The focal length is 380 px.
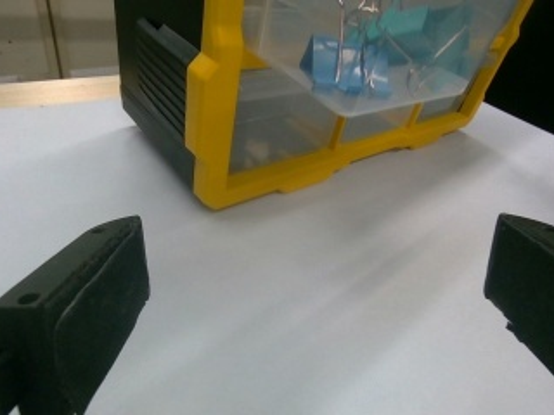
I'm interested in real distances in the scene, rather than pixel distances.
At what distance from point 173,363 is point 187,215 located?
0.113 meters

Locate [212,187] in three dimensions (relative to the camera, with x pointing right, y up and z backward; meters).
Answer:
(-0.044, 0.013, -0.256)

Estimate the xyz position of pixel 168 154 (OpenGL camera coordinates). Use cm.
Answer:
(-8.3, 4.1, -29.1)

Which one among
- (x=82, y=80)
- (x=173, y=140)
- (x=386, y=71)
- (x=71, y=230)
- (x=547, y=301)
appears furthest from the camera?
(x=82, y=80)

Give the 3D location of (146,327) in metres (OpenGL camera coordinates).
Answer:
(-0.071, -0.065, -0.203)

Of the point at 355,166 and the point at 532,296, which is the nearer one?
the point at 532,296

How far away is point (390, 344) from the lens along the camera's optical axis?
22.4 centimetres

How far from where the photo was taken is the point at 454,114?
46.2 cm

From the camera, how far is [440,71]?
207mm

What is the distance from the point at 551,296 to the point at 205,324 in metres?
0.175

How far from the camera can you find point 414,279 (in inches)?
10.60

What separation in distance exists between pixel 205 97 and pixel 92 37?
4.640 feet

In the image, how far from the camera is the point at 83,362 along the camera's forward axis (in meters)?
0.066

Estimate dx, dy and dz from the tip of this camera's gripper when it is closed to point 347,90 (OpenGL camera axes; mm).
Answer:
(22, 62, -60)

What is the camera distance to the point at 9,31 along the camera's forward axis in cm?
118.2

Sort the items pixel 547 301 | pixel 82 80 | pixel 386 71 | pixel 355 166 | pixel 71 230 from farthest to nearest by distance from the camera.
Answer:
pixel 82 80 → pixel 355 166 → pixel 71 230 → pixel 386 71 → pixel 547 301

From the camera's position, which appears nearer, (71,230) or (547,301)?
(547,301)

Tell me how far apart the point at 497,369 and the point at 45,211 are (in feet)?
1.001

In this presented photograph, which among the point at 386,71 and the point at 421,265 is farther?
the point at 421,265

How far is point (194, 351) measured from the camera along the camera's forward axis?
198 millimetres

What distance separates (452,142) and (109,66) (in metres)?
1.392

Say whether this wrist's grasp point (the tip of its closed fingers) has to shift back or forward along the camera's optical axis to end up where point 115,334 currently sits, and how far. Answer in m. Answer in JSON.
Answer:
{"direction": "back", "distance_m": 0.037}

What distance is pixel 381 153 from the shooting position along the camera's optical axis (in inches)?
15.82

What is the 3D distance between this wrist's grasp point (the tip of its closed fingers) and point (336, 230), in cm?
18.4

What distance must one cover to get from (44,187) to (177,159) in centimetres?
9.6

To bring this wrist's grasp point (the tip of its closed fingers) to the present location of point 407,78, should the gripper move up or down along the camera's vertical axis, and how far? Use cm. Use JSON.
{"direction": "up", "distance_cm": 7.4}

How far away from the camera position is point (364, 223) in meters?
0.306
